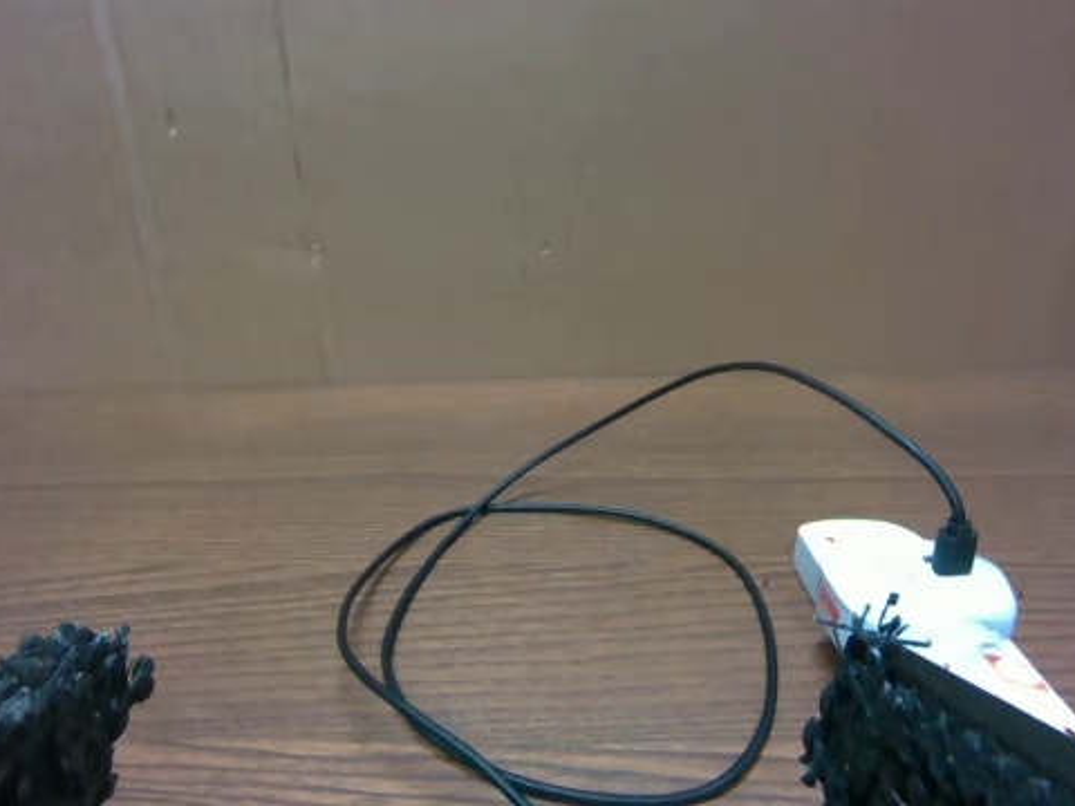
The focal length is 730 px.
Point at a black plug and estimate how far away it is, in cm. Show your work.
Location: (955, 547)
Edges: (955, 518), (955, 574)
Apparent size = 574 − 518 = 56 px
True size ≈ 2.3 cm
Depth = focal length × true size / apparent size = 730 × 2.3 / 56 = 30.0 cm
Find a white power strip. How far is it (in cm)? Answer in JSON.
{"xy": [861, 558], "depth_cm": 31.6}
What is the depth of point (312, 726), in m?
0.313
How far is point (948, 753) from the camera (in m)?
0.072
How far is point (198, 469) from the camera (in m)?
0.526
